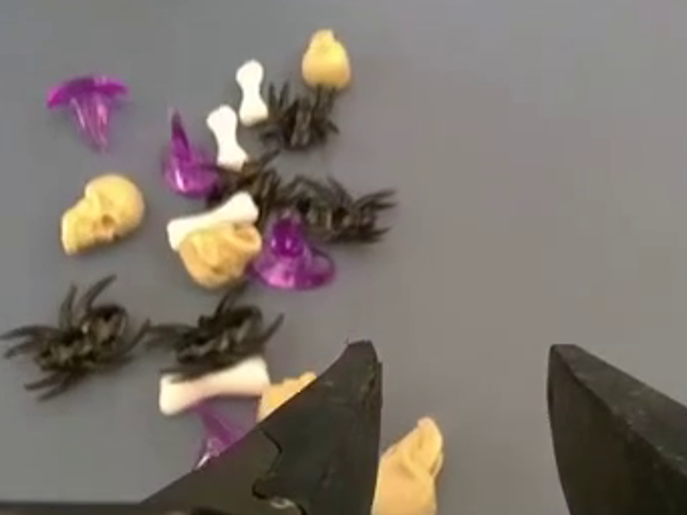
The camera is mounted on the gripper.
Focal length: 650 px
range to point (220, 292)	17.0 cm
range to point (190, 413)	15.1 cm
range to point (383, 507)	13.3 cm
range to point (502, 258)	17.8 cm
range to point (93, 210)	17.4 cm
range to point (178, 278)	17.3 cm
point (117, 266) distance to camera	17.6 cm
